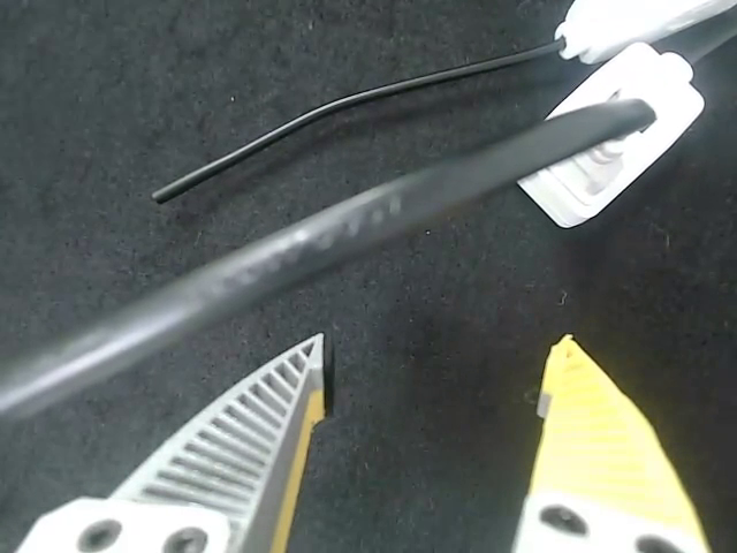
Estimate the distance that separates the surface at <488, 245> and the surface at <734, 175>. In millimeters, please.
Straight-line distance, the surface at <488, 245> to the surface at <734, 175>: 77 millimeters.
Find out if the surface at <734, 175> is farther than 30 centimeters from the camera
No.
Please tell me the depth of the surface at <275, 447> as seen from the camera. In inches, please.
The estimated depth of the surface at <275, 447> from the camera is 3.6 inches.
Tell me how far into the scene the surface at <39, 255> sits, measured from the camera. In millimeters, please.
The camera is separated from the surface at <39, 255> by 166 millimeters.
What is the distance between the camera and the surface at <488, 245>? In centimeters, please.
The distance from the camera to the surface at <488, 245> is 16.1 centimeters.
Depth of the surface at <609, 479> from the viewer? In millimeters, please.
The surface at <609, 479> appears at a camera distance of 84 millimeters.
